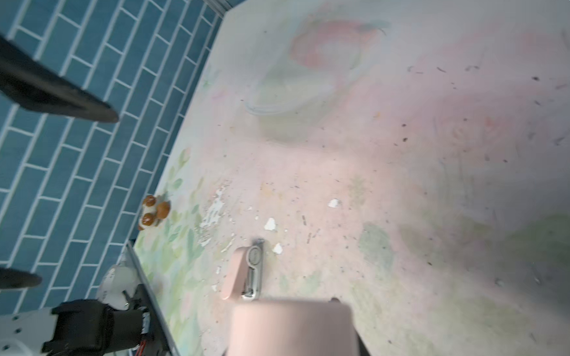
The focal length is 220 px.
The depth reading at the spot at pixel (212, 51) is 0.663 m.
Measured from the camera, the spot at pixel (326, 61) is 0.329 m away.
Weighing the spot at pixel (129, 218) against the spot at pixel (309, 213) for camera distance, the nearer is the spot at pixel (309, 213).
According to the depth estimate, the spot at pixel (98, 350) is 0.358 m from the camera.
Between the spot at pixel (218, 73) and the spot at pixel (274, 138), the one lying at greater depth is the spot at pixel (218, 73).
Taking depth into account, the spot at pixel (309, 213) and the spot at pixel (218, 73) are 0.481 m apart.
